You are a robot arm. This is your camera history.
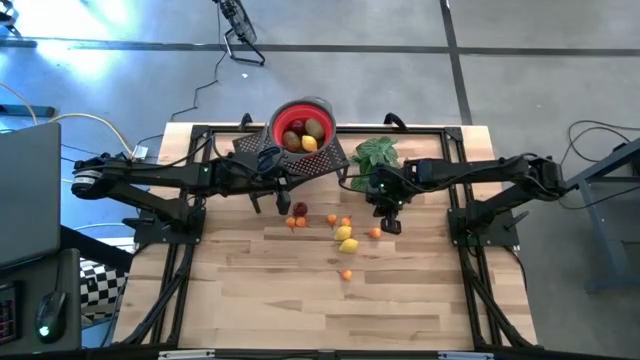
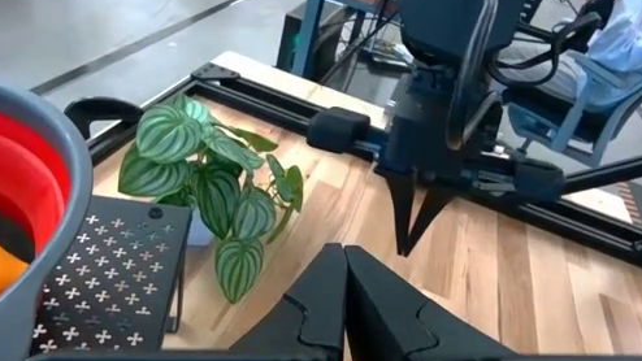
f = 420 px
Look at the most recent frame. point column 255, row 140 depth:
49.3 cm
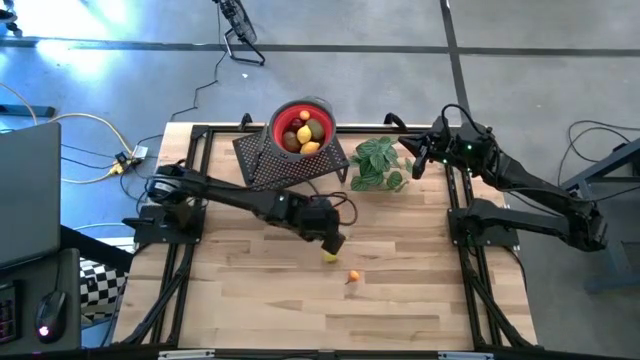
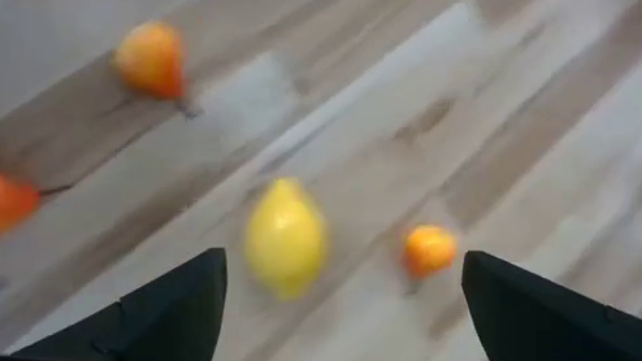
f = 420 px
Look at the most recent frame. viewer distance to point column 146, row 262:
21.8 cm
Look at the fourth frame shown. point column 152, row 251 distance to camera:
21.9 cm
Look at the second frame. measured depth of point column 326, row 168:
60.4 cm
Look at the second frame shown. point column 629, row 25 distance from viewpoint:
132.0 cm
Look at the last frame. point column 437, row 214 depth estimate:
28.9 cm
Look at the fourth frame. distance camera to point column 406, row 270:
28.0 cm
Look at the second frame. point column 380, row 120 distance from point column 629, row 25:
108.8 cm
